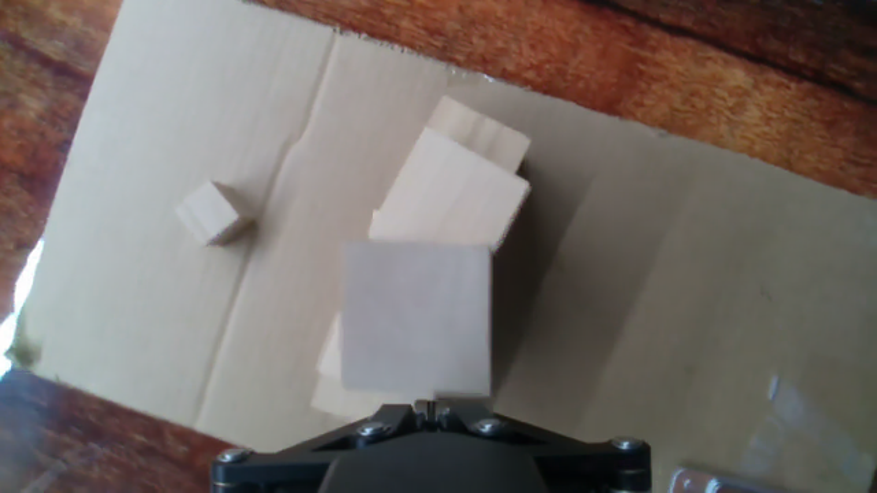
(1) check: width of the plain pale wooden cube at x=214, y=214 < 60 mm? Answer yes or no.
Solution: yes
